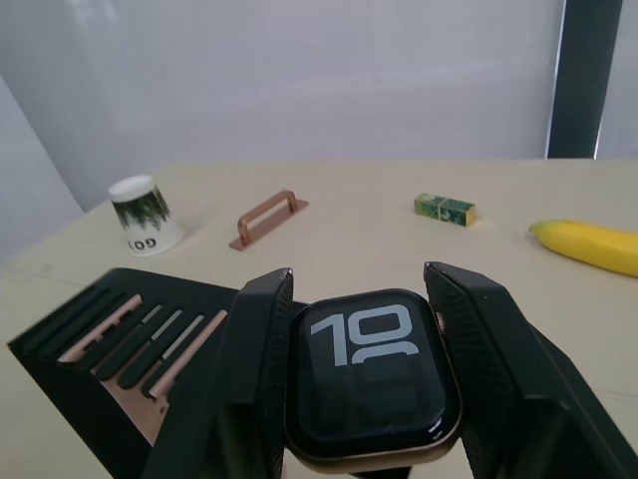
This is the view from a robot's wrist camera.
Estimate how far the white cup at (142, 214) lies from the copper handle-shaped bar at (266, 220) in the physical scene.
16.0 cm.
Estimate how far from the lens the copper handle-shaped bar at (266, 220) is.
53.8 cm.
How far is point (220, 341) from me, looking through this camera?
7.3 cm.
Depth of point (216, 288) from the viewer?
13.9 cm.
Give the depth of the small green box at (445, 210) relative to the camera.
45.4 cm.
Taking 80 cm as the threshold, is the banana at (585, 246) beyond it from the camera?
No.
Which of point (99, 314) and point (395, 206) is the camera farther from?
Point (395, 206).
